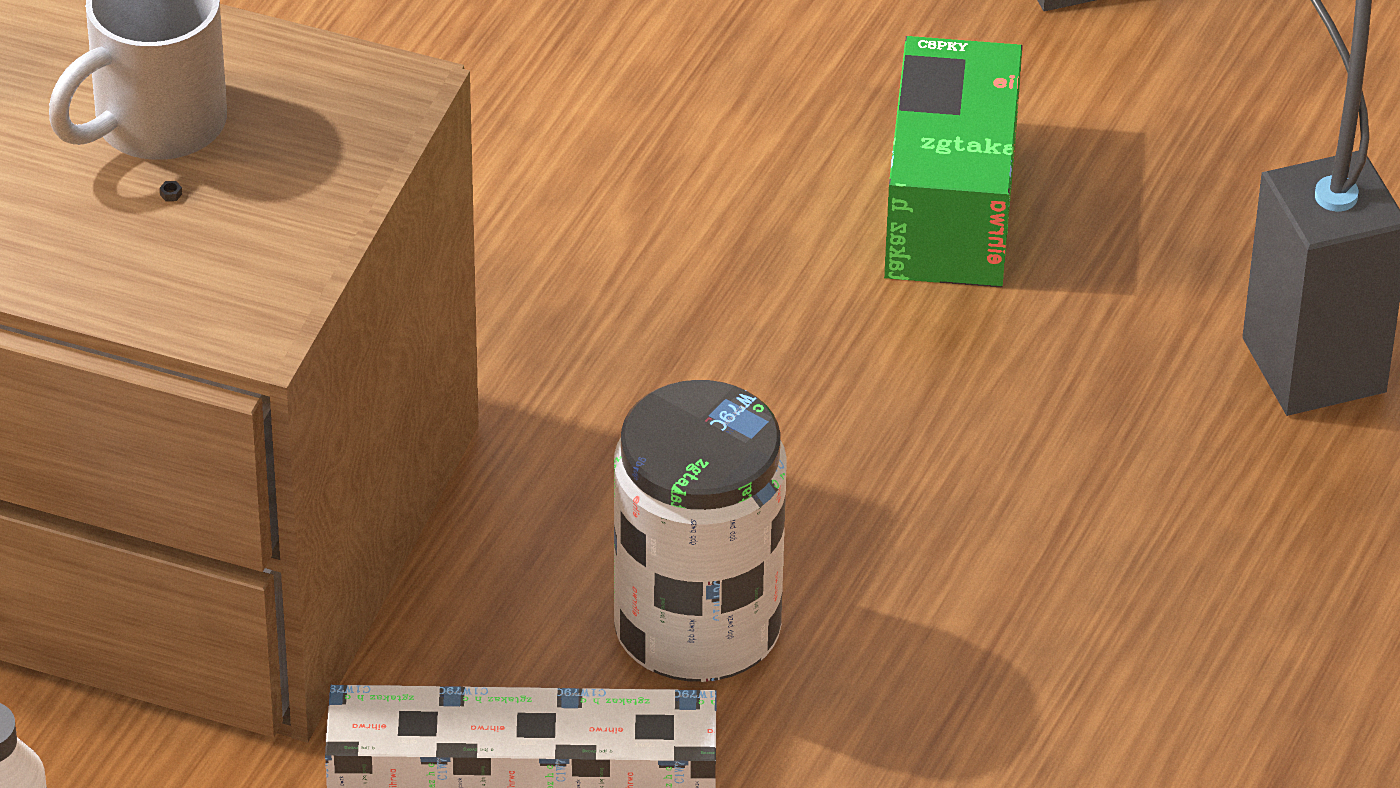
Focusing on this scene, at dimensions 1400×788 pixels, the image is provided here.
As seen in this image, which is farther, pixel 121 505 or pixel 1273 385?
pixel 1273 385

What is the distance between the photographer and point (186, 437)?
8.665ft

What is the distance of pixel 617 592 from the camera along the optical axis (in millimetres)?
2815

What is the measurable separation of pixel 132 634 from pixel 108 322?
20.0 centimetres

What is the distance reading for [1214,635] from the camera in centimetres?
285.3

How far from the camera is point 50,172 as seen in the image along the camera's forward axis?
271.3 cm

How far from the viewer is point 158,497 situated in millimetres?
2680

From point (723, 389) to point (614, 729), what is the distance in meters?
0.18

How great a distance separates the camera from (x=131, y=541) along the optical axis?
107.22 inches

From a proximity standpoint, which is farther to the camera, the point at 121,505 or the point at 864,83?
the point at 864,83

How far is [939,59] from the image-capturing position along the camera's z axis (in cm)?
305.7

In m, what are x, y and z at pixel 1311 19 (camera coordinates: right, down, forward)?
(0.359, -0.220, 3.194)

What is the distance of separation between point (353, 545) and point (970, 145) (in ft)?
1.48

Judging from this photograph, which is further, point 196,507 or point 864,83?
point 864,83

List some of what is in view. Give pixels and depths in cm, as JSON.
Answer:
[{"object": "nut", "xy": [169, 187], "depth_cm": 270.3}]

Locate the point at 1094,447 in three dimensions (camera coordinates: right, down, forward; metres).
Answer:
(0.214, 0.029, 2.948)

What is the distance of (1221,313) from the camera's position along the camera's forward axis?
3.02 m

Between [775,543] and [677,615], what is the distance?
63 mm
